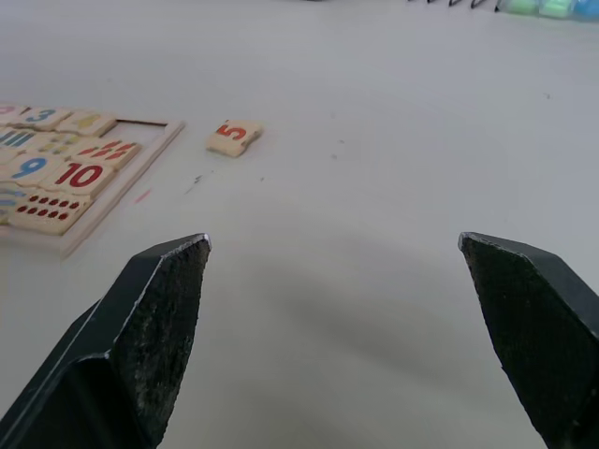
Operator: how far past the surface at [578, 382] is the surface at [162, 169], depth-wise
A rough figure will do.
Robot: About 7 inches
Operator: how far between the surface at [223, 115] and the surface at [578, 382]
A rough figure will do.
Robot: About 10 inches
Operator: Judging by depth only, is the surface at [140, 136] nearer to the viewer than the surface at [514, 306]?
Robot: No
Operator: What's nearer the camera in this picture, the surface at [149, 340] or the surface at [66, 138]?
Robot: The surface at [149, 340]
Operator: Camera distance of the surface at [223, 115]? A rough figure will do.
Robot: About 11 inches
